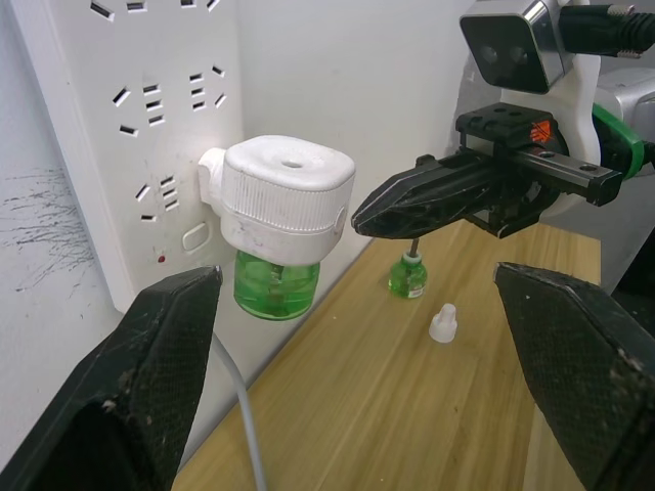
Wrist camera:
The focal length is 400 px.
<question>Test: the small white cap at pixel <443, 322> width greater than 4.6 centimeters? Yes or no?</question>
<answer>no</answer>
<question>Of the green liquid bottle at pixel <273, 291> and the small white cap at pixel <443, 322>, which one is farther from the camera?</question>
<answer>small white cap</answer>
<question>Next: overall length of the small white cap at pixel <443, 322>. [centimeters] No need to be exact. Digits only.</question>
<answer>4</answer>
